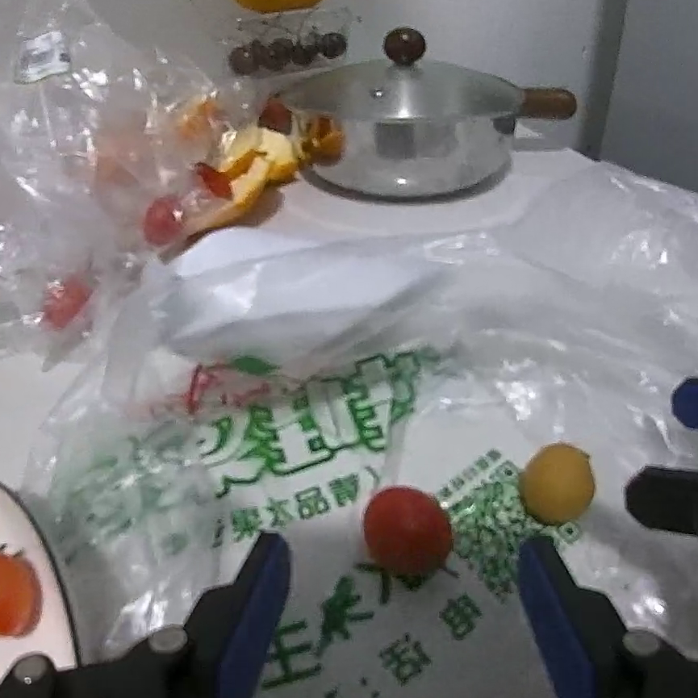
Q1. Any idea how wide the red tomato at (404, 525) is?
(A) 1.0 inches
(B) 1.7 inches
(C) 0.4 inches
(D) 0.6 inches
A1. (A)

Q2. Hey, how wide's the small yellow fruit at (557, 485)?
(A) 1.0 inches
(B) 2.1 inches
(C) 4.6 inches
(D) 10.1 inches
A2. (A)

Q3. how far away is the red tomato at (404, 525) from the small yellow fruit at (557, 485)
(A) 2.0 inches
(B) 3.8 inches
(C) 1.0 inches
A3. (A)

